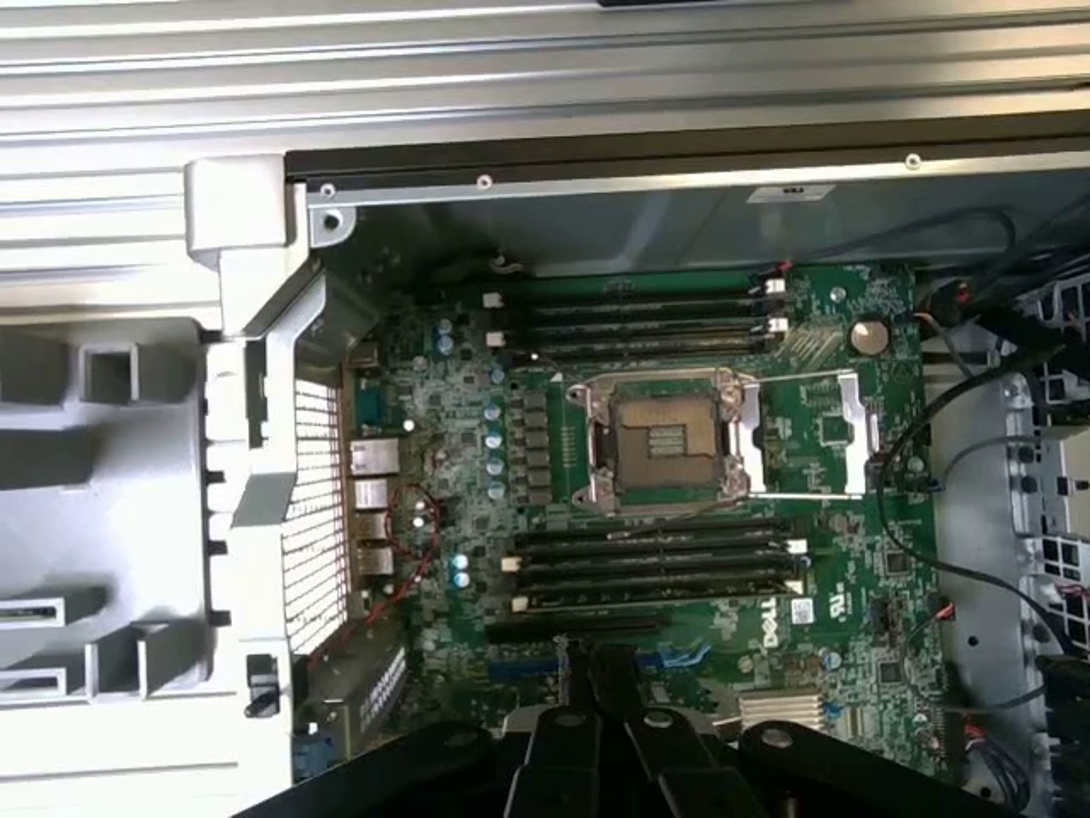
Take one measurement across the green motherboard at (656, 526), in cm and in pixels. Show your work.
Actual size ≈ 27.1 cm
Opposite edges: (371, 536), (878, 520)
Apparent size = √((878 − 371)² + (536 − 520)²) = 507 px
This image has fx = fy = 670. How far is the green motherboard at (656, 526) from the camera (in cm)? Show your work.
Distance from the camera = focal length × actual size / apparent size = 670 × 27.1 / 507 = 35.8 cm
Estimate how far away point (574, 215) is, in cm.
24.6
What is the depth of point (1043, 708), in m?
0.323
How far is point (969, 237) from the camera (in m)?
0.317
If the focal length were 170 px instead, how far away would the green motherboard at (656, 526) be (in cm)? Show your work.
Distance from the camera = focal length × actual size / apparent size = 170 × 27.1 / 507 = 9.1 cm
